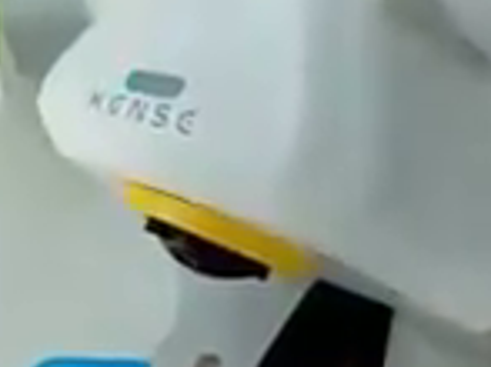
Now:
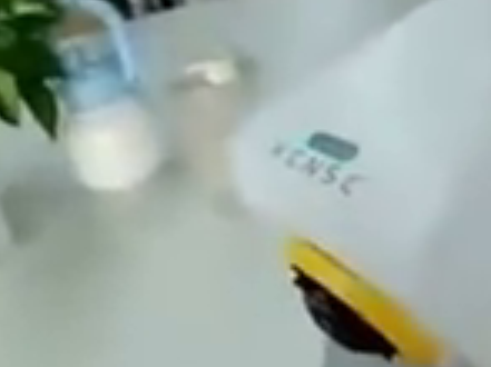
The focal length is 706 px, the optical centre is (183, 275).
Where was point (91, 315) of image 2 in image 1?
hidden
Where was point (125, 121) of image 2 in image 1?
out of view
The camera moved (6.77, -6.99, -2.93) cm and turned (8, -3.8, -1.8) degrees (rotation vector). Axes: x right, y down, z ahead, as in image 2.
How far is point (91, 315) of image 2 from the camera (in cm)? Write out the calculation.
Match in image 1: hidden, so can't triangulate
Depth by eye ≈ 55.8 cm
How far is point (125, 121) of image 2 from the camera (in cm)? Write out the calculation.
Match in image 1: out of view, so can't triangulate
Depth by eye ≈ 72.3 cm
